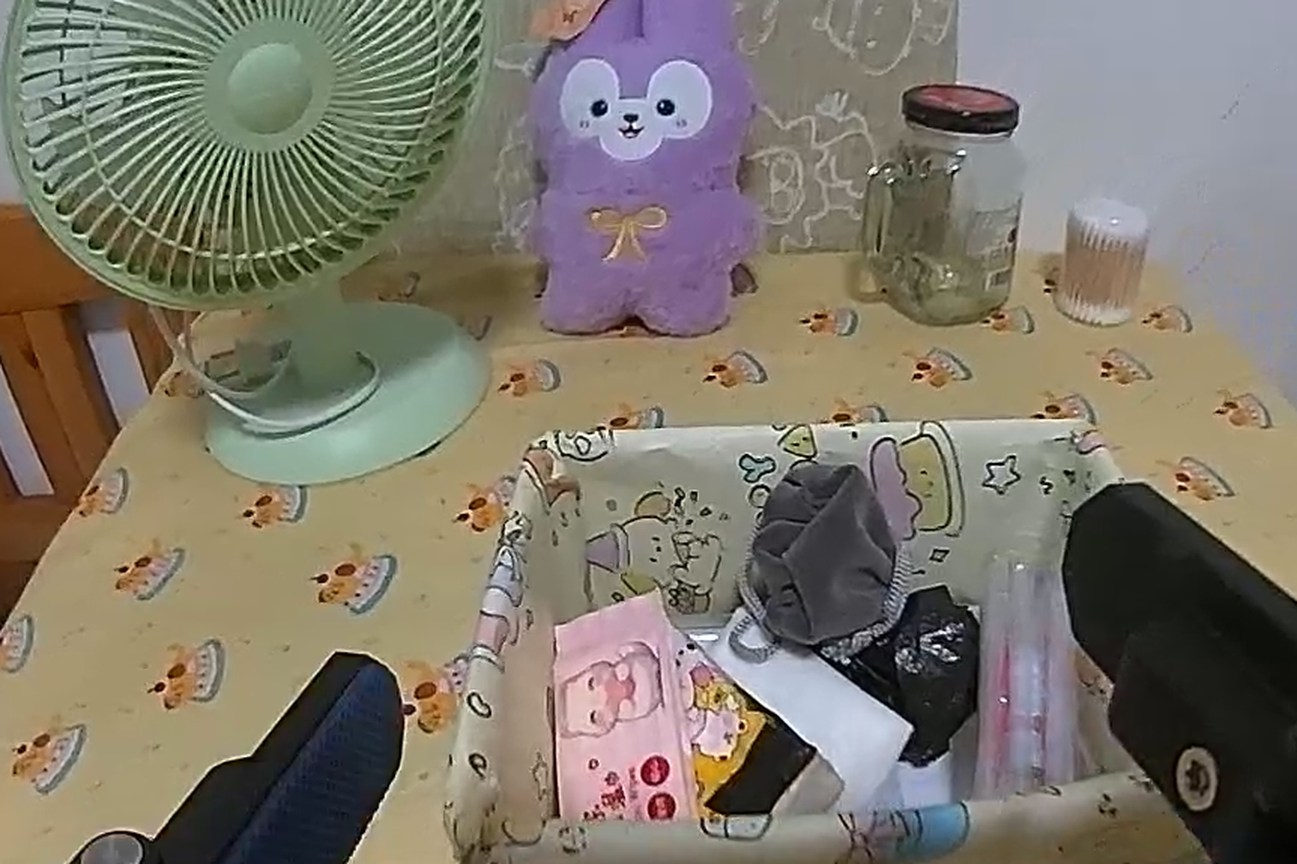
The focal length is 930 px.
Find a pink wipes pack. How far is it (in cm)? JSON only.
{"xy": [622, 762], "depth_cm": 23.6}
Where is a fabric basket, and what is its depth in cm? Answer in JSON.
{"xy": [615, 511], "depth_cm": 31.3}
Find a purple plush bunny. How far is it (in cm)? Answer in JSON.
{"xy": [639, 110], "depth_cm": 52.0}
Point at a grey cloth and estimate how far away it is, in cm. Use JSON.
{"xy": [824, 544], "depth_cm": 27.4}
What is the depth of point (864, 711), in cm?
26.9
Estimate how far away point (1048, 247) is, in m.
0.693
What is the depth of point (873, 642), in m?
0.291
